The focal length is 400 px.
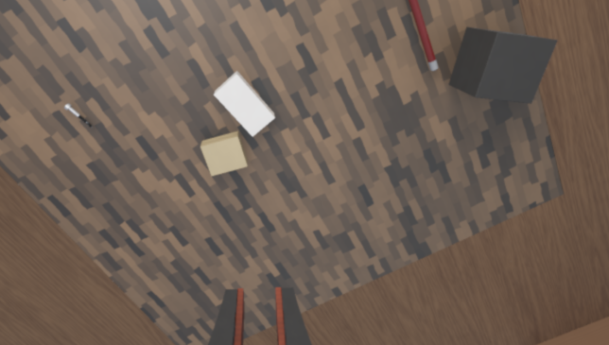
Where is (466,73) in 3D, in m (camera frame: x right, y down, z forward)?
(0.160, -0.098, 0.416)

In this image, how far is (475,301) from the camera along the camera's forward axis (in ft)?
5.99

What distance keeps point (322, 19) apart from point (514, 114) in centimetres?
24.6

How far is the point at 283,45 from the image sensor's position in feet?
1.34

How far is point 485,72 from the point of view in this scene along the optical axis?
38.8 centimetres

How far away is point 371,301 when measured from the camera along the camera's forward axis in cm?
175.6

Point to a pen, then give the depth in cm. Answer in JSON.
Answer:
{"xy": [420, 22], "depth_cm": 41.1}

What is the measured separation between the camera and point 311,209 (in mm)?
492

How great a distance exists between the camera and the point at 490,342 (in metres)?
1.95

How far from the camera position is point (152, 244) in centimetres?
48.5

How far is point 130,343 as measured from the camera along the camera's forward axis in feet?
5.57

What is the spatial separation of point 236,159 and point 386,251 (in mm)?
240

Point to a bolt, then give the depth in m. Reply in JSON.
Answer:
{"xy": [77, 114], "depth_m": 0.404}

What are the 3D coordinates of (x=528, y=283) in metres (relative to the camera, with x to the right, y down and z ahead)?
(0.984, 0.492, 1.817)

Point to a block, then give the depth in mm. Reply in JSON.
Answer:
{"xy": [244, 103], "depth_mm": 410}
